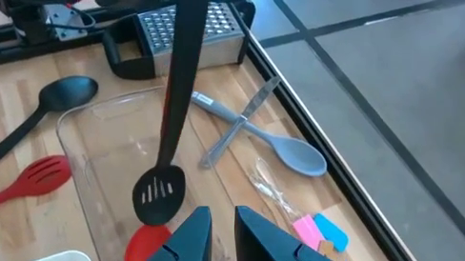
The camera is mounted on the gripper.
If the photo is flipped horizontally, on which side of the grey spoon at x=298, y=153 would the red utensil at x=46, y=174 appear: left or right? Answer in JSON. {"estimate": "right"}
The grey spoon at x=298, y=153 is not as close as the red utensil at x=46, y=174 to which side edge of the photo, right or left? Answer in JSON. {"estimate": "left"}
